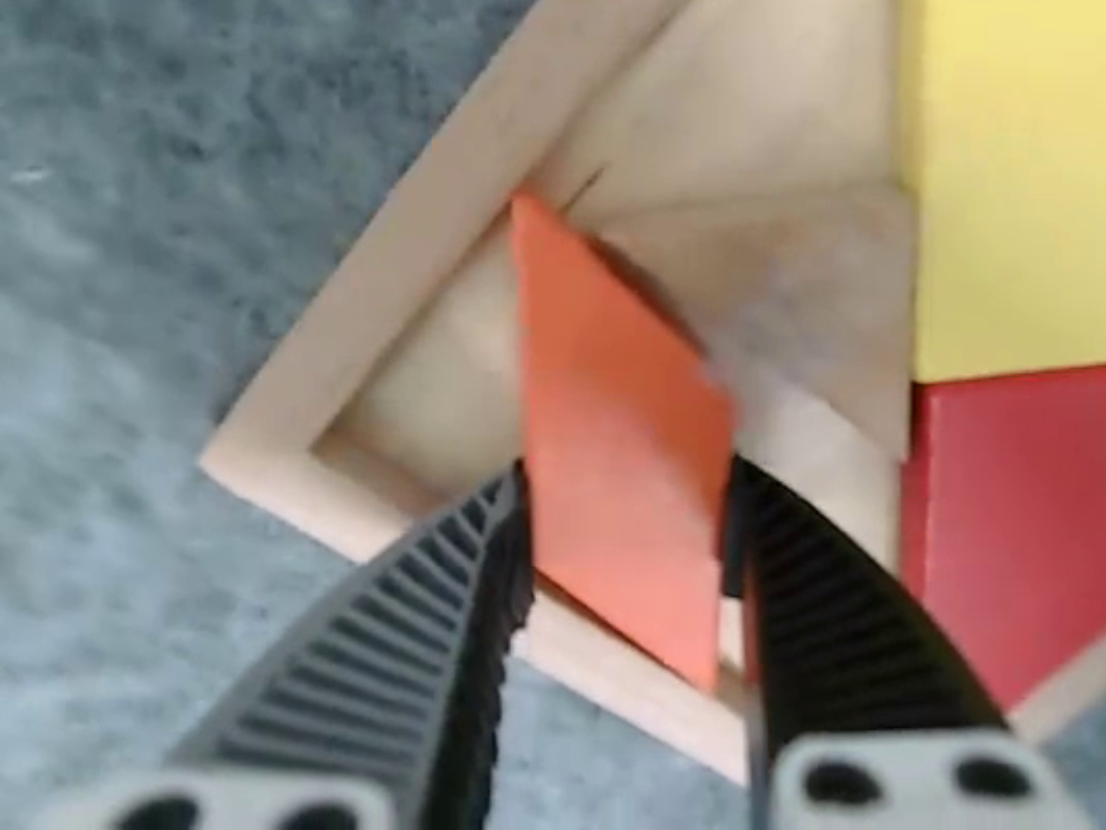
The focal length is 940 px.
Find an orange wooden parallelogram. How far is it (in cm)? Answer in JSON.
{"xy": [606, 405], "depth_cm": 10.7}
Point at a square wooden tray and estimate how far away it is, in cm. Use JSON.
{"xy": [426, 177], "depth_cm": 9.5}
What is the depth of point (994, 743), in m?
0.077
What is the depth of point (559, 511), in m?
0.113
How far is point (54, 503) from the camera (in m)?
0.113
